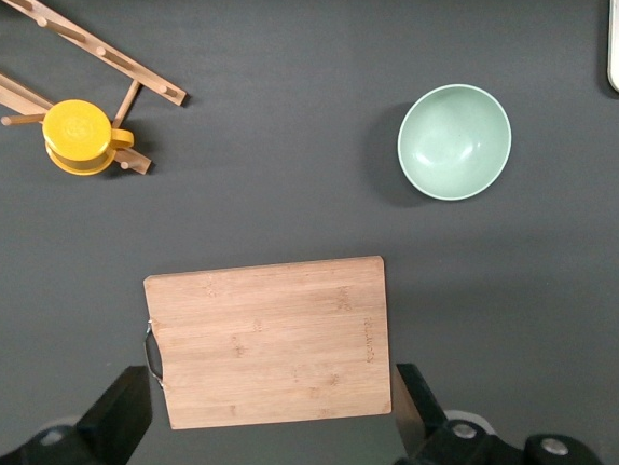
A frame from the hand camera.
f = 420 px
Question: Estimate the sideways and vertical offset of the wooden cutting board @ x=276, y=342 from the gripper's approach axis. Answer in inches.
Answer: Move the gripper 0.9 inches to the left and 5.1 inches down.

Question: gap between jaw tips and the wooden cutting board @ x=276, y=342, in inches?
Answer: Around 17.2 inches to the wooden cutting board.

